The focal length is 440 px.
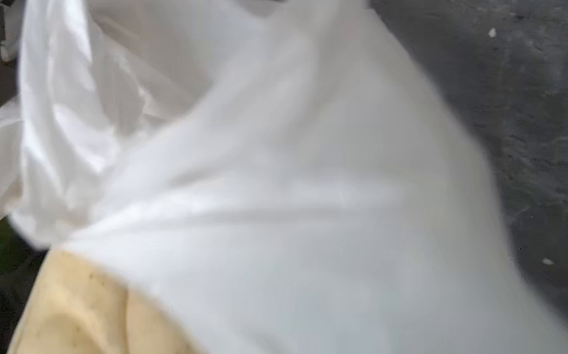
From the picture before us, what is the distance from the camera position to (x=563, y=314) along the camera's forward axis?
224mm

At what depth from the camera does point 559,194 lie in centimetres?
24.0

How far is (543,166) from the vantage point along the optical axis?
0.802ft

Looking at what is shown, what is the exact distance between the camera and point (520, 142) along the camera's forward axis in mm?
248

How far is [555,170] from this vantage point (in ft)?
0.800

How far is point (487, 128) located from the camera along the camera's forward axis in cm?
25.1

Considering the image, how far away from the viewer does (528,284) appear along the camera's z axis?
0.746 ft

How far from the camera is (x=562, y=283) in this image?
0.228 m

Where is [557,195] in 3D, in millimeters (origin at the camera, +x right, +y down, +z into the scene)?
(112, 7, 240)

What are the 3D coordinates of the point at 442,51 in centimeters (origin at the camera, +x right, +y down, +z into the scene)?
(7.7, -6.2, 26.6)

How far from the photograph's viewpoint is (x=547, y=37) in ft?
0.870
